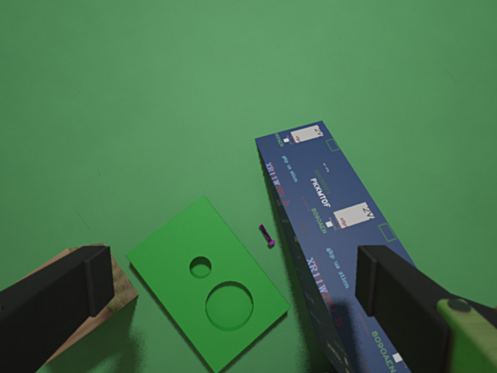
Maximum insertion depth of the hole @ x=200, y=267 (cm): 1.0 cm
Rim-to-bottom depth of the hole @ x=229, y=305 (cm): 0.7 cm
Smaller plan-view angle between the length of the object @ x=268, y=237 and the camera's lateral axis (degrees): 58 degrees
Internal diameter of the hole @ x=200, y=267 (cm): 1.5 cm
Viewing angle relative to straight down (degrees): 8 degrees
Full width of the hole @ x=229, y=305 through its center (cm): 3.2 cm
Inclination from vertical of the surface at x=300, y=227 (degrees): 63 degrees
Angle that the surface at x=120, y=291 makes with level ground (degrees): 90 degrees
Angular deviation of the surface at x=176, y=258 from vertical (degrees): 90 degrees
